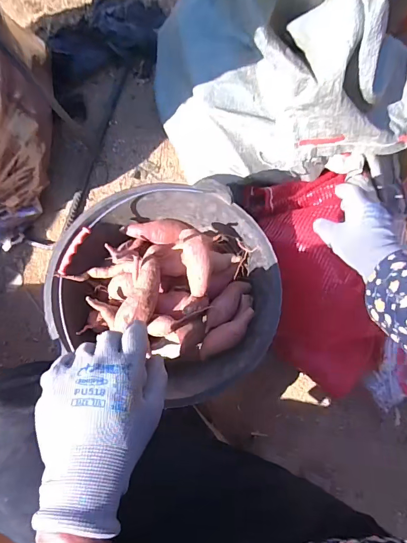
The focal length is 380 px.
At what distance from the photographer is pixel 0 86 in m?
0.505

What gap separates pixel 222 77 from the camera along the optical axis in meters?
0.600

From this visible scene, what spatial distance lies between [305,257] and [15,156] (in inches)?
17.95

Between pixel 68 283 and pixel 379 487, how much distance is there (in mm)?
629

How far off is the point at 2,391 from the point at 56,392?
0.174ft

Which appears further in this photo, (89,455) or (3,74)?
(3,74)

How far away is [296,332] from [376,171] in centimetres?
27.0

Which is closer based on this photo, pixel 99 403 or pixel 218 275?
pixel 99 403

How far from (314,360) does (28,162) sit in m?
0.546

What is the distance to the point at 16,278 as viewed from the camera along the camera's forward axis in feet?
2.261

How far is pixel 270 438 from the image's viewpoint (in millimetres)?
644

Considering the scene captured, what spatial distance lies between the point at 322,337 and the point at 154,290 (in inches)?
10.45

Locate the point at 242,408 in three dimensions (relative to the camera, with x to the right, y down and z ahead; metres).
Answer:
(0.069, 0.241, 0.652)

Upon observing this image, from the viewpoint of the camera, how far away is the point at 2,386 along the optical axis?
289 mm

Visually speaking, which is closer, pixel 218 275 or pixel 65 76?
pixel 218 275

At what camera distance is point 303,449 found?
0.645m

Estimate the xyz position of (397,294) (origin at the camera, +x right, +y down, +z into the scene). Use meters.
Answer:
(0.187, 0.023, 0.370)

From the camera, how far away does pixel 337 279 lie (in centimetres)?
52.3

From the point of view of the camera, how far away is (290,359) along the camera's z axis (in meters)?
0.609

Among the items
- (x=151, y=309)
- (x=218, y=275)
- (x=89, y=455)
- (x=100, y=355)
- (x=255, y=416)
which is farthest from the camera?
(x=255, y=416)

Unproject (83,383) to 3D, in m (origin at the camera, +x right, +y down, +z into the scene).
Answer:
(-0.085, 0.080, 0.263)

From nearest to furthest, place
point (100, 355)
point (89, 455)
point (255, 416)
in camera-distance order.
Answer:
point (89, 455)
point (100, 355)
point (255, 416)

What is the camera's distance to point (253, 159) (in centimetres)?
61.4
